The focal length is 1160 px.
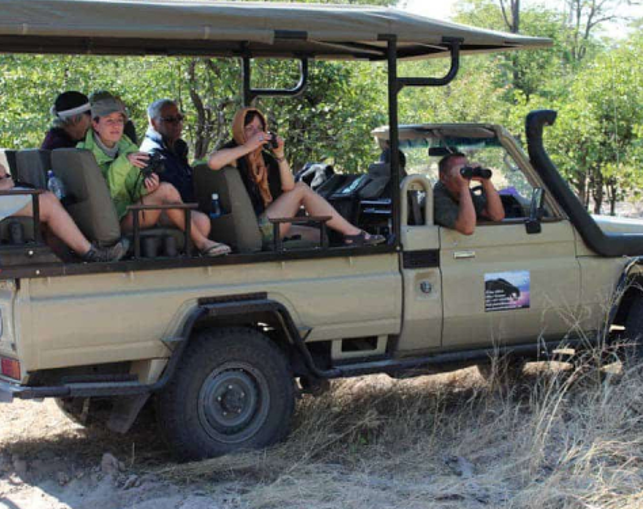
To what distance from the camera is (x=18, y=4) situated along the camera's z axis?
5107 mm

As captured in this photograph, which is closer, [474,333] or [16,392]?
[16,392]

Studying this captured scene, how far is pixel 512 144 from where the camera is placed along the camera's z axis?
7.14m

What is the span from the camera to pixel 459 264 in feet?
22.0

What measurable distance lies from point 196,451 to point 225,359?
489mm

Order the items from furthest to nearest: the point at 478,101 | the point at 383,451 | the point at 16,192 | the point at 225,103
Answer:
1. the point at 478,101
2. the point at 225,103
3. the point at 383,451
4. the point at 16,192

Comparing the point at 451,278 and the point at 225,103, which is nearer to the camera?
the point at 451,278

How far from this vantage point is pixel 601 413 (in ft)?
20.9

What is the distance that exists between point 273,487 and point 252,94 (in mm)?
3088

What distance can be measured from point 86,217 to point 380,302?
170 cm

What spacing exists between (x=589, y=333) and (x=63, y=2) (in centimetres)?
391

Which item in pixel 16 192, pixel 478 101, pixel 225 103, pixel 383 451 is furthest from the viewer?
pixel 478 101

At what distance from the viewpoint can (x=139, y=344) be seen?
568 cm

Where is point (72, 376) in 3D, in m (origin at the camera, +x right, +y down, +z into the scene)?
(-1.20, 0.59, 5.61)

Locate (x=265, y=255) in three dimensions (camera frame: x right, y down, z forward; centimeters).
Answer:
(-29, 1, 599)

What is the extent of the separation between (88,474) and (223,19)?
233cm

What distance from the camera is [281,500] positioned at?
17.5 ft

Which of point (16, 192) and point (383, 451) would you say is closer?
point (16, 192)

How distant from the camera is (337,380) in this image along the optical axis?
7508mm

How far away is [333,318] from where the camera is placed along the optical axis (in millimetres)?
6269

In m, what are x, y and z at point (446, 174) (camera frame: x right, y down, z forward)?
(0.75, -0.48, 6.92)

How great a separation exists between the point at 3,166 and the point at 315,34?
1.95 metres

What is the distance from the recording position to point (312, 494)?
213 inches
